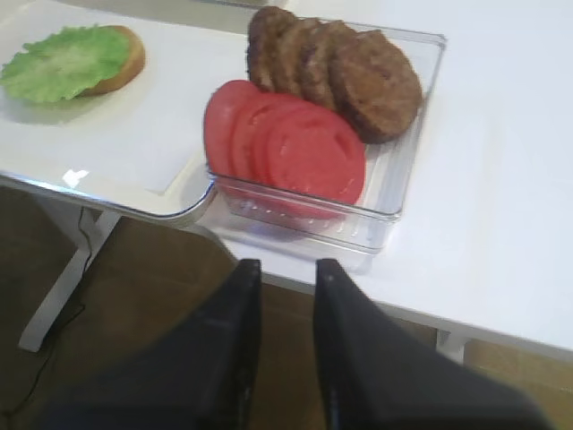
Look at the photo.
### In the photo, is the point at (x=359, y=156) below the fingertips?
No.

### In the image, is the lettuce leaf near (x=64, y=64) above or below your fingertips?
Above.

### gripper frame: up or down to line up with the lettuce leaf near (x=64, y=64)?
Up.

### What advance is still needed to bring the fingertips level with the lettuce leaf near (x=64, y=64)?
12.8 inches.

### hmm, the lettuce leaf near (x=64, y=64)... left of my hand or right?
Left.

